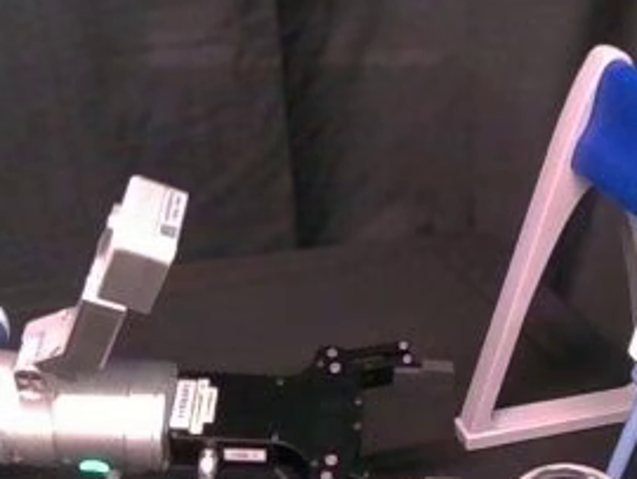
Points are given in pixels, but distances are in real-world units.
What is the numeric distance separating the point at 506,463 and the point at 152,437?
0.26 metres

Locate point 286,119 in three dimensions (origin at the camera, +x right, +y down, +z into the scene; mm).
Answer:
(-26, -109, 881)

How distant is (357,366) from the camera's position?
51.4 centimetres

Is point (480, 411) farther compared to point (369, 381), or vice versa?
point (480, 411)

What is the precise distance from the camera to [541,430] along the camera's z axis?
0.65 metres

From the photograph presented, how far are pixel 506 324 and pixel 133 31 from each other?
0.41 metres

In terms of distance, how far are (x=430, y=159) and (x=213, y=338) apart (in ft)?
0.97

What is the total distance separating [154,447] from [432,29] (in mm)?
535

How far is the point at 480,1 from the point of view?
869 mm

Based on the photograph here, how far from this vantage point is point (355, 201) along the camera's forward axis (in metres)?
0.95

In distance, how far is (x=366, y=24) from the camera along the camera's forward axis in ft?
2.85

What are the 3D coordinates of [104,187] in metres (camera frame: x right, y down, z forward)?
(-0.184, -0.044, 0.872)

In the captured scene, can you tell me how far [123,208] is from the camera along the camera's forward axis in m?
0.39

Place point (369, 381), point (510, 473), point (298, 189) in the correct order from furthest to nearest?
point (298, 189)
point (510, 473)
point (369, 381)

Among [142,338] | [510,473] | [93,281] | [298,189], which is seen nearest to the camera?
[93,281]

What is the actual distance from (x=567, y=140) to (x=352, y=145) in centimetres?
37.3

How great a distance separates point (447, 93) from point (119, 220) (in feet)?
1.88

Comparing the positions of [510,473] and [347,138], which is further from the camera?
[347,138]

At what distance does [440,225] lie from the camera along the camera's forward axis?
973 mm

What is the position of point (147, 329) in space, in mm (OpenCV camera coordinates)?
(-139, 76, 807)

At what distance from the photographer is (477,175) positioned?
0.95 m

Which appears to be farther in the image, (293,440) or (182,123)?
(182,123)

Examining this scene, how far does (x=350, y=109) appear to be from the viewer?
35.51 inches
